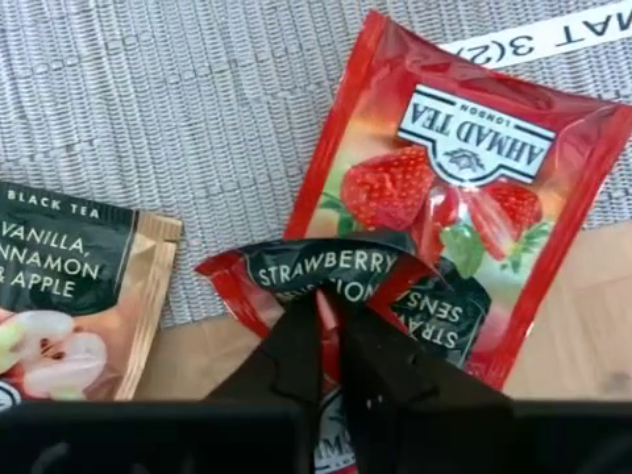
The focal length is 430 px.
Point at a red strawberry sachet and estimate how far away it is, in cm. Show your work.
Position in the image: (464, 158)
Endpoints: (325, 124), (568, 248)
Apparent size = sqrt((568 - 325)**2 + (248 - 124)**2) = 273 px
True size ~ 6.5 cm
Depth = focal length * true size / apparent size = 430 * 6.5 / 273 = 10.2 cm
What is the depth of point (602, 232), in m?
0.101
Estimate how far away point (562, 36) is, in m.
0.102
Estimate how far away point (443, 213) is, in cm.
9.9
